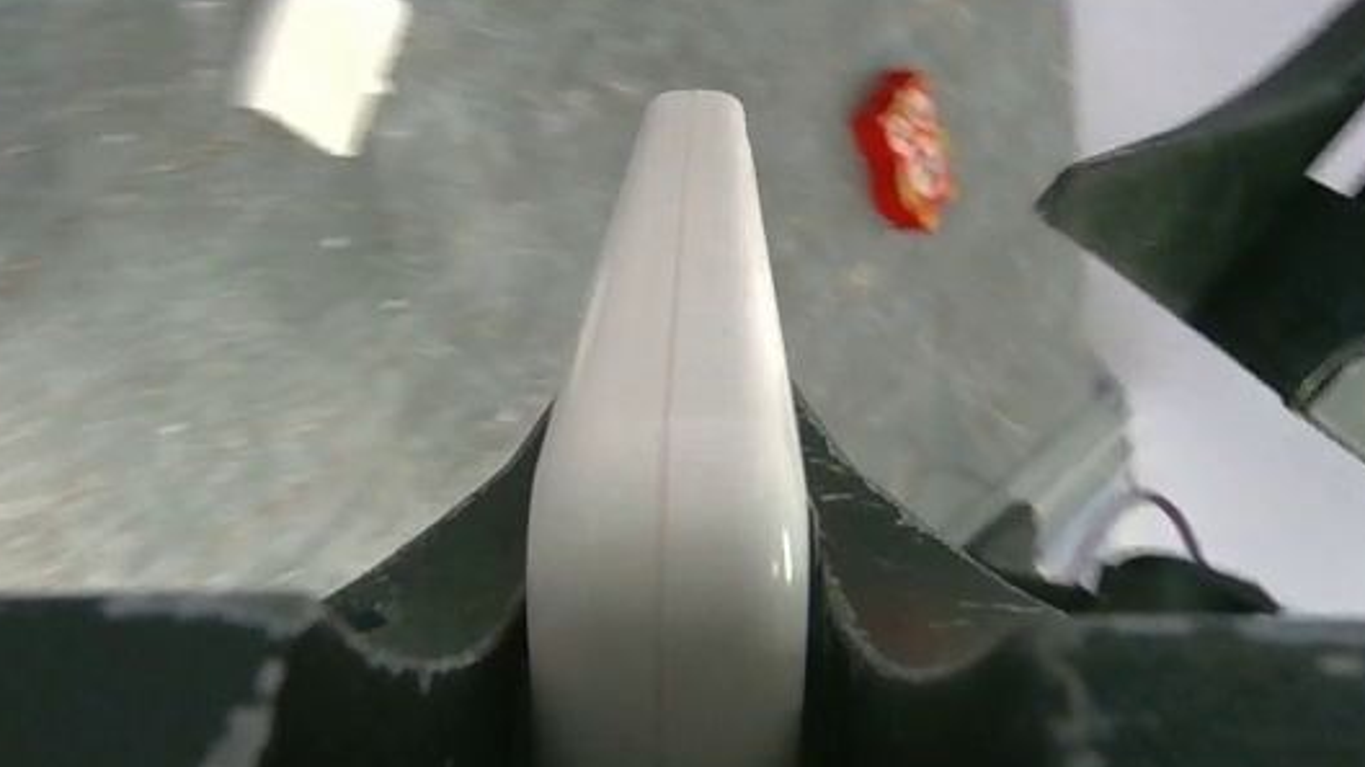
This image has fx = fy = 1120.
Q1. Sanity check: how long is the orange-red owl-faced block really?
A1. 7.8 centimetres

